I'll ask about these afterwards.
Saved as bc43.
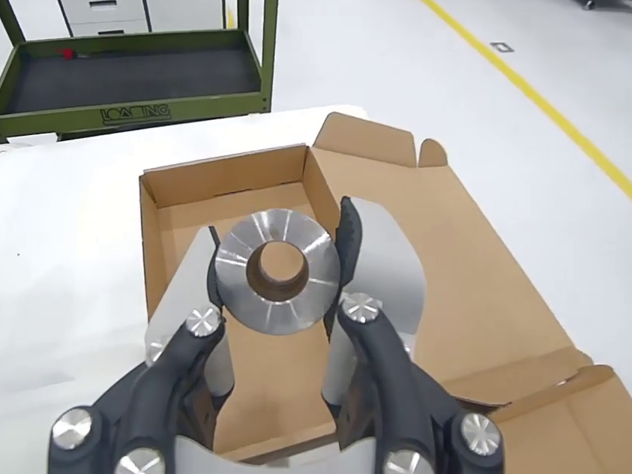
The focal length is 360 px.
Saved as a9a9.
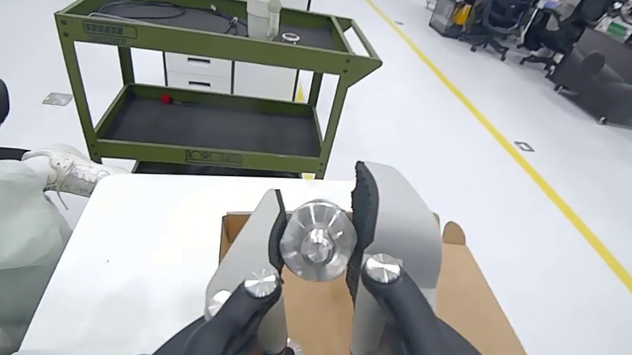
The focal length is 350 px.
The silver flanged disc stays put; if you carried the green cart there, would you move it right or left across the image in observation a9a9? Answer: right
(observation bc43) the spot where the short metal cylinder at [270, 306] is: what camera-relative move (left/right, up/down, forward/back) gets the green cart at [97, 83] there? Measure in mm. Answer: right: 502, down: 403, back: 813
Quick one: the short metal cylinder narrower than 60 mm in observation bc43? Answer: yes
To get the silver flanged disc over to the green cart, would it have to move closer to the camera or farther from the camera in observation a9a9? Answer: farther
